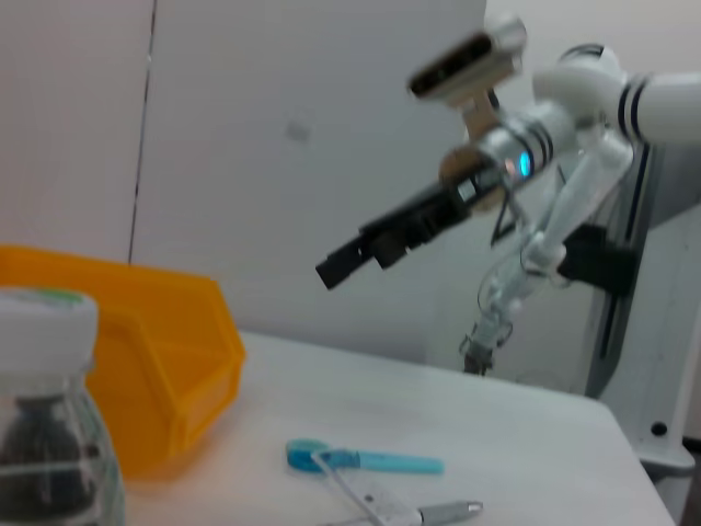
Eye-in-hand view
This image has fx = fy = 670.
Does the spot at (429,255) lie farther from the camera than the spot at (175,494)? Yes
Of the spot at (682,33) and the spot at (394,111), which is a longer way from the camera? The spot at (682,33)
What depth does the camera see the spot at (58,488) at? About 7.1 inches
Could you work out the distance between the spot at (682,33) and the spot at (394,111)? About 74.2 inches
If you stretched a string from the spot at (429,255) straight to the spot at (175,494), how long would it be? About 18.8 inches
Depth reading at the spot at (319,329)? About 33.4 inches
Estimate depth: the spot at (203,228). About 33.3 inches
